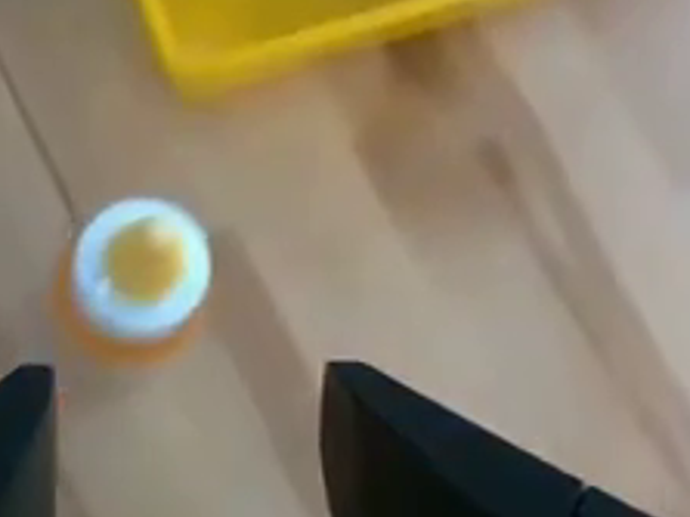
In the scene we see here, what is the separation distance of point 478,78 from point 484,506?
26.9 cm

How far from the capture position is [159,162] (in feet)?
0.976

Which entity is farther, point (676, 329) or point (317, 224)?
point (676, 329)

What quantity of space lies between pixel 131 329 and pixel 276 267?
0.362 ft

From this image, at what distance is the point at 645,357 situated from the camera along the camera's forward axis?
1.078ft

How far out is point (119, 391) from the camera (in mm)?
280

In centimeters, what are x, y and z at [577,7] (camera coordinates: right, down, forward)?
(7.2, -8.1, 34.9)

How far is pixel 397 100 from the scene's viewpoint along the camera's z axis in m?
0.324

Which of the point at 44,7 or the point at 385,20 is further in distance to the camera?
the point at 44,7

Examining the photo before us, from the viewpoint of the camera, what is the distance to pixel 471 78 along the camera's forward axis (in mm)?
333

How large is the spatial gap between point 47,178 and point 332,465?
20.6 centimetres

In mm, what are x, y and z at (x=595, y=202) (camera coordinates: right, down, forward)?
(75, -17, 336)

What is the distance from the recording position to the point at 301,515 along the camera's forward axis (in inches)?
11.33

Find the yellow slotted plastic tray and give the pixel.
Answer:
[221,29]

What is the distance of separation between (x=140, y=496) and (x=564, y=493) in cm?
21.4

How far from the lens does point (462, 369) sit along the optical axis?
31.1cm

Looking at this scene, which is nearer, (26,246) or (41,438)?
(41,438)

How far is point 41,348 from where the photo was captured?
0.276 meters

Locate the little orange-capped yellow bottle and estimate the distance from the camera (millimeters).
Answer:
(143,277), 188 millimeters
